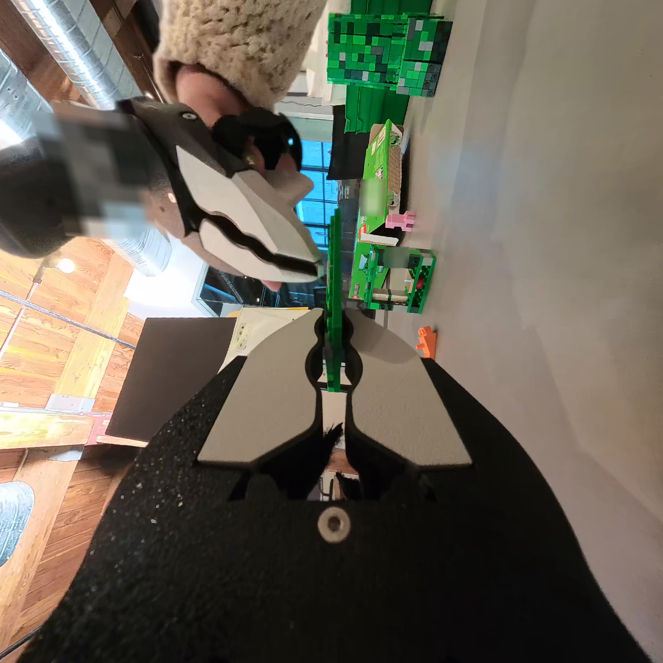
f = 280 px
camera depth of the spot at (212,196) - 15.0 cm
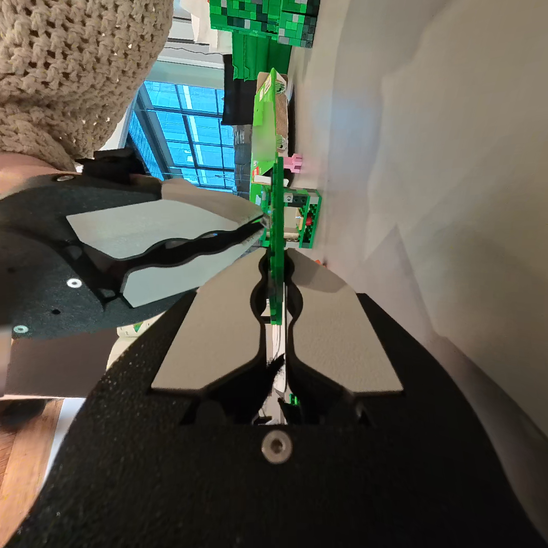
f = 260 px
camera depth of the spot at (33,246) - 11.1 cm
